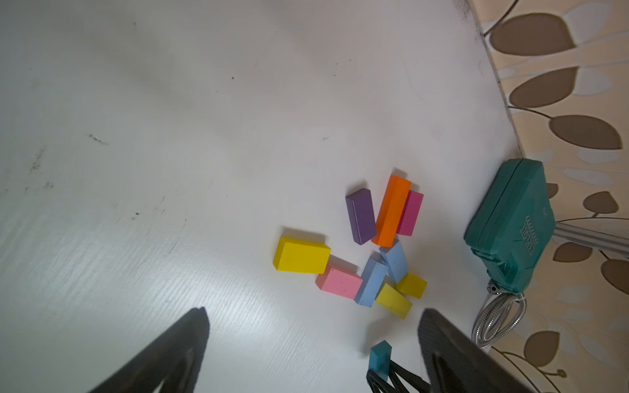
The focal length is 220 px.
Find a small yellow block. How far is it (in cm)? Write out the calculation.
Position in the image: (300, 257)
Edges: (299, 272), (304, 241)
Size in pixels = √((304 − 299)² + (272 − 241)²) = 31 px
Physical size ≈ 3.3 cm
Distance from the camera = focal length × physical size / size in pixels = 220 × 3.3 / 31 = 23.4 cm
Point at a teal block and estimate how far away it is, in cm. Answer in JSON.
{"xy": [381, 349], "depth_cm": 33.4}
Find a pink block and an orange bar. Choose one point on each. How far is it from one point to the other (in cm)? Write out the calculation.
Pink block: at (413, 199), depth ≈ 30.4 cm
Orange bar: at (398, 187), depth ≈ 28.6 cm
Gap across the image ≈ 3.2 cm
Depth gap = 30.4 − 28.6 = 1.8 cm
Straight-line distance = √(gap across the image² + depth gap²) = √(3.2² + 1.8²) = 3.7 cm
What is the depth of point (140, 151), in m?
0.164
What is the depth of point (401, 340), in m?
0.390
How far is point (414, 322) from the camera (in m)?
0.399
